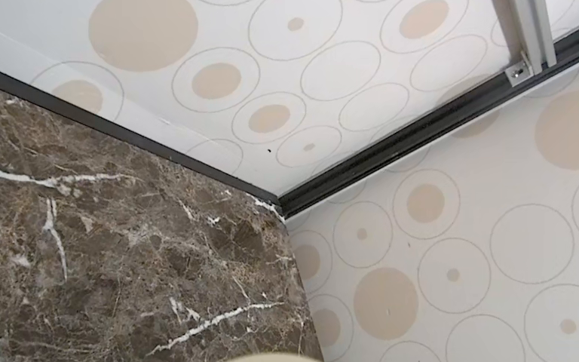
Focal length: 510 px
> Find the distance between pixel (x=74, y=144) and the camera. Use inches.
roughly 19.3 in
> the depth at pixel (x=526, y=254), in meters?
roughly 0.700 m
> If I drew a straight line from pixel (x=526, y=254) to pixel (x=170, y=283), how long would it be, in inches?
roughly 19.2 in
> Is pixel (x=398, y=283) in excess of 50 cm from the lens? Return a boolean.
true
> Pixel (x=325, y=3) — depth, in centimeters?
roughly 54.8 cm
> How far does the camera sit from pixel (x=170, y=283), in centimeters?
roughly 51.9 cm
